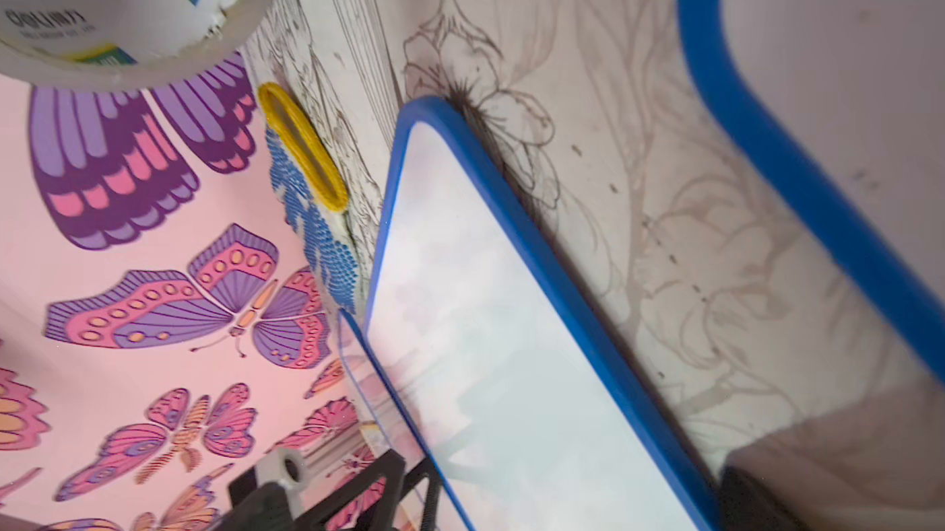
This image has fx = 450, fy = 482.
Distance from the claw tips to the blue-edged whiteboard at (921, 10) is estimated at ten centimetres.
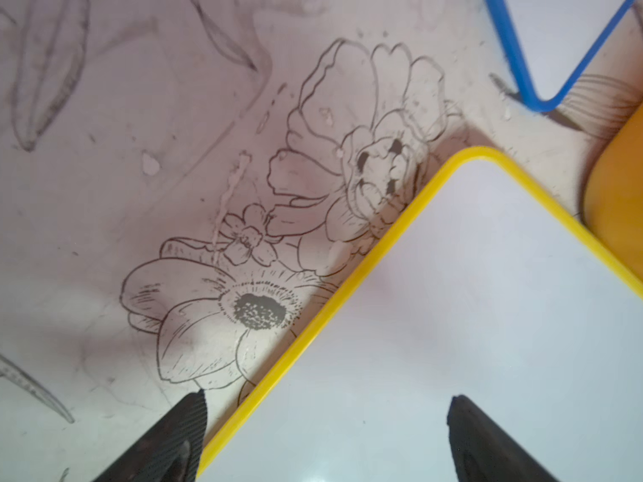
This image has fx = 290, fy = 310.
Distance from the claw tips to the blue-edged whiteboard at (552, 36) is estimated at twenty-one centimetres.
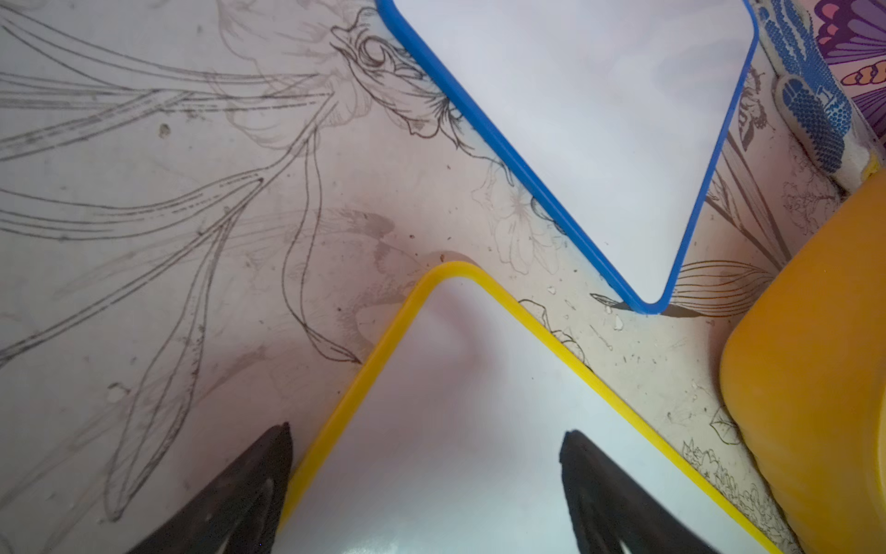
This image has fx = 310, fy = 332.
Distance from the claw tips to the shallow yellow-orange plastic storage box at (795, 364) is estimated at nineteen centimetres.
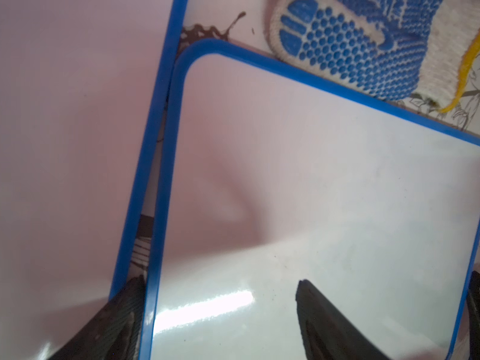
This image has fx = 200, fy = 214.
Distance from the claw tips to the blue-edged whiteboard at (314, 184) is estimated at seven centimetres.
